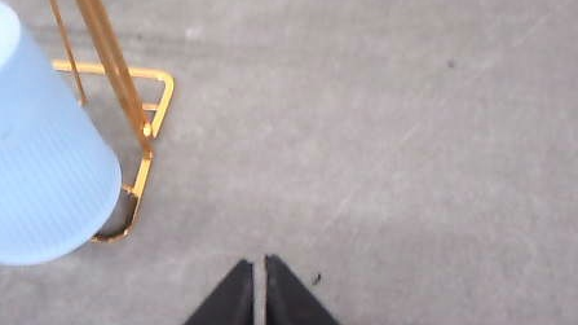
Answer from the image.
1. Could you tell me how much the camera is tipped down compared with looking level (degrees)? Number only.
56
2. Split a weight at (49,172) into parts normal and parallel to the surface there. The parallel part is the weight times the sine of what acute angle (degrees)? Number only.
80
